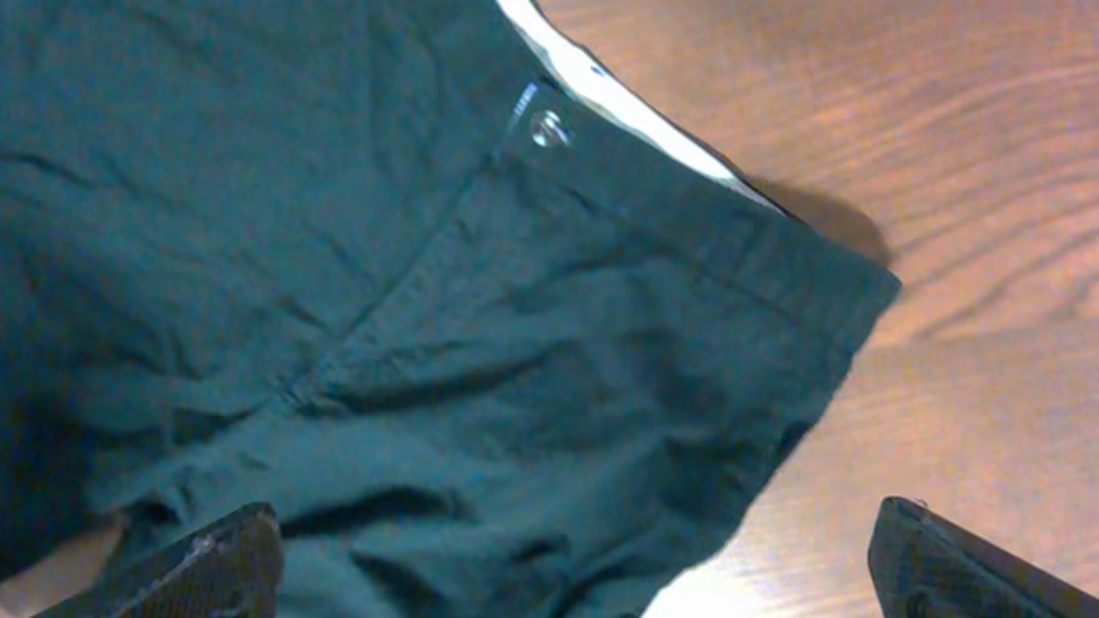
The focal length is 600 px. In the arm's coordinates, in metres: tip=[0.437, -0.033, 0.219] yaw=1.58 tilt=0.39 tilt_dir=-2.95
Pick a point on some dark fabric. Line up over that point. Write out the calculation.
Dark fabric: at (392, 321)
Spot straight below the gripper: (604, 379)
Error right in the picture: about -0.116 m
Error up in the picture: about 0.031 m
Picture right, in the arm's axes = (cos(yaw), sin(yaw)) = (cos(1.58), sin(1.58)) = (-0.009, 1.000)
Picture up, in the arm's axes = (-sin(yaw), cos(yaw)) = (-1.000, -0.009)
Move = error right * picture right + error up * picture up = -0.116 * (-0.009, 1.000) + 0.031 * (-1.000, -0.009) = (-0.030, -0.116) m
Target = tip + move = (0.437, -0.033) + (-0.030, -0.116) = (0.407, -0.149) m
Length of the move = sqrt((-0.030)^2 + (-0.116)^2) = 0.120 m
Lined up already (within 0.02 m)? 0.120 >= 0.02, so no
